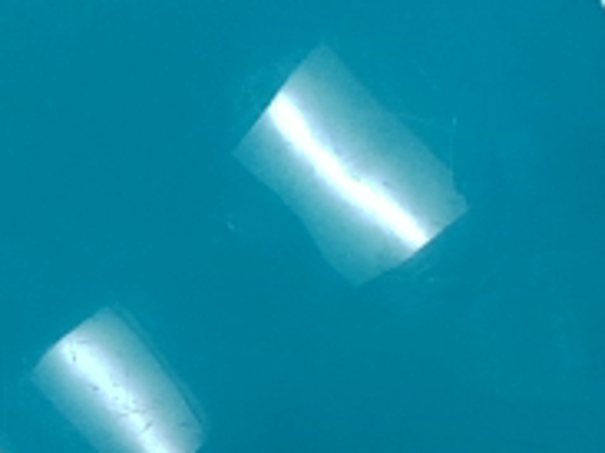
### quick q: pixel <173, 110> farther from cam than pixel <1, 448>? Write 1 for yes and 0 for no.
0

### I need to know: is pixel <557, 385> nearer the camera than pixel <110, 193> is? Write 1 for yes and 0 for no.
1

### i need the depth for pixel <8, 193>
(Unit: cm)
19.5 cm.

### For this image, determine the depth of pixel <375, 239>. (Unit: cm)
16.6 cm.

